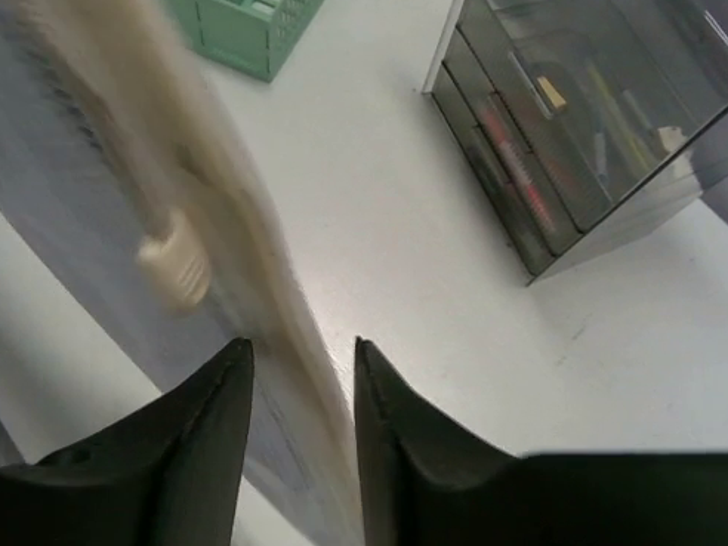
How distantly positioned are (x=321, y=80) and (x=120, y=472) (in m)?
0.637

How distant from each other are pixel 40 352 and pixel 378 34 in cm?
50.4

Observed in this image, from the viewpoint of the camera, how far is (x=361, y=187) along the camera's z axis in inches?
23.92

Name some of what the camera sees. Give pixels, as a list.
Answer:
- cream zip strip (105, 86)

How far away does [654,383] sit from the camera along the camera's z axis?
1.861ft

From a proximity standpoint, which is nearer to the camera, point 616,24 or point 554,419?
point 616,24

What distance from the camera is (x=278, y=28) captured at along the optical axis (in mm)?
600

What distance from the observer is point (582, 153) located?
1.527ft

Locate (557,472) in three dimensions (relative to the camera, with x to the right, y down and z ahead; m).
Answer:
(0.011, 0.012, 0.034)

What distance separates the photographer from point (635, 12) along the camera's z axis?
0.381m

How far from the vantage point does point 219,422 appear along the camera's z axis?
0.092m

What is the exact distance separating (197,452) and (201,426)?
0.014m

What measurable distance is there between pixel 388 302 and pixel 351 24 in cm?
34.9

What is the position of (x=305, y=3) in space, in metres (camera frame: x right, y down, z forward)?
(-0.065, -0.298, 0.645)

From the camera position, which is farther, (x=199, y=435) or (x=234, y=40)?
(x=234, y=40)

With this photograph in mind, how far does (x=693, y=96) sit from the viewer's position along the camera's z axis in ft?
1.191

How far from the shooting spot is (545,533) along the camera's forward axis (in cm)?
3.1

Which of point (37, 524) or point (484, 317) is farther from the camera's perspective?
point (484, 317)
